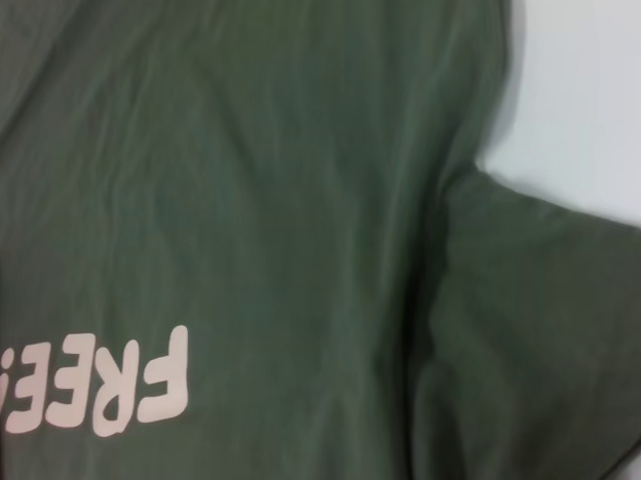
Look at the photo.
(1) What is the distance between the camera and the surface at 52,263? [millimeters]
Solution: 412 mm.
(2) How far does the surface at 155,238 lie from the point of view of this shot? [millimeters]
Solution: 362 mm.
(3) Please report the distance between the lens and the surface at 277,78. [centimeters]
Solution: 34.6 cm.
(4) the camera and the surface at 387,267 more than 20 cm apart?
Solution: Yes.
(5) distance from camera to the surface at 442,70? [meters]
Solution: 0.284 m.
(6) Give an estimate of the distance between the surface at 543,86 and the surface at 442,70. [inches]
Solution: 1.9 in.
